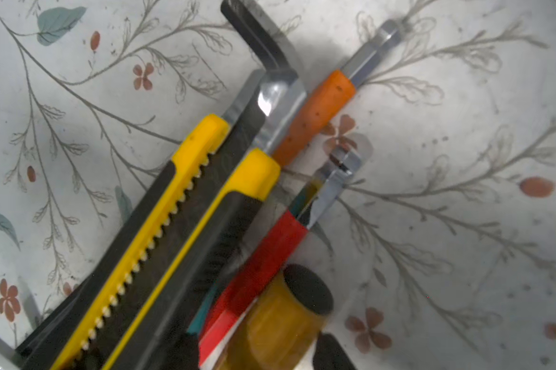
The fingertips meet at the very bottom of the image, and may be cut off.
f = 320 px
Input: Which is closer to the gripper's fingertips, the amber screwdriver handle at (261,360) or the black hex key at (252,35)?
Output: the amber screwdriver handle
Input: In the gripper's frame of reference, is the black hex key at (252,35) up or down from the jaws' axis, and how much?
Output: 7.6 cm up
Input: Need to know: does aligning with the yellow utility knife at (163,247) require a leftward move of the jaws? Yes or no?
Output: yes
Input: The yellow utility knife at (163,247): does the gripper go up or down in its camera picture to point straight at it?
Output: up
